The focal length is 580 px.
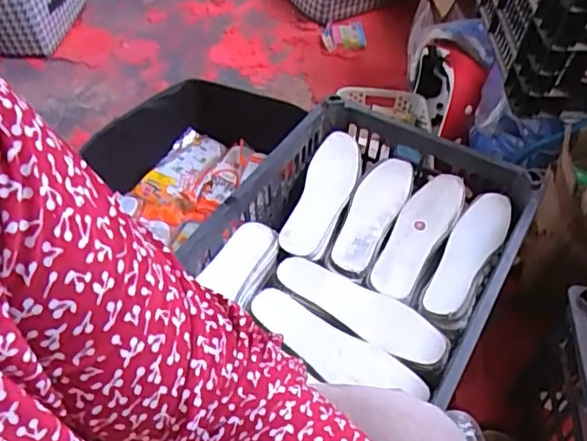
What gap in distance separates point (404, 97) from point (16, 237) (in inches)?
43.91

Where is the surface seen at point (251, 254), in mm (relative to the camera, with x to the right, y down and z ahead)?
(-57, 47, 784)

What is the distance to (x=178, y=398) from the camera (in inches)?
10.42

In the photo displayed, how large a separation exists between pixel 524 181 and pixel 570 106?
0.15 meters

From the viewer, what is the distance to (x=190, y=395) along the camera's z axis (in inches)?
10.45

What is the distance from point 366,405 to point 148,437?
0.15 metres

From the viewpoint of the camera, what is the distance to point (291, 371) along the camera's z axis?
12.41 inches

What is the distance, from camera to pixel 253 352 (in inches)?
12.13

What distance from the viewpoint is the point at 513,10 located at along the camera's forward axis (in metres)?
0.99

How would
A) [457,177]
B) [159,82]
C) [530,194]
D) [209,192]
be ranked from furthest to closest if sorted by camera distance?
[159,82] → [209,192] → [457,177] → [530,194]

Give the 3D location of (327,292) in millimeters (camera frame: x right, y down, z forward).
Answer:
(43, 91, 730)

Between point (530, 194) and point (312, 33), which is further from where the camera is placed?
point (312, 33)

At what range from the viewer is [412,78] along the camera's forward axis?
1345mm

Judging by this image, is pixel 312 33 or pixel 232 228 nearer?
pixel 232 228

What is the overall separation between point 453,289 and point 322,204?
0.723 feet

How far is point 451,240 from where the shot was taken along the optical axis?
799 mm

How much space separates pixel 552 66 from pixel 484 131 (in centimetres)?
24.3

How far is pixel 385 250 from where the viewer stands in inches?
31.33

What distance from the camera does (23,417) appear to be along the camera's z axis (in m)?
0.21

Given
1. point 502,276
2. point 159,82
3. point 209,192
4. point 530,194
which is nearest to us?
point 502,276

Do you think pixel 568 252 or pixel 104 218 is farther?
pixel 568 252

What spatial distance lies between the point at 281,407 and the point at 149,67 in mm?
1419

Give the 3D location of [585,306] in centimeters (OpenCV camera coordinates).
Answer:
(32.6, 9.6, 64.5)
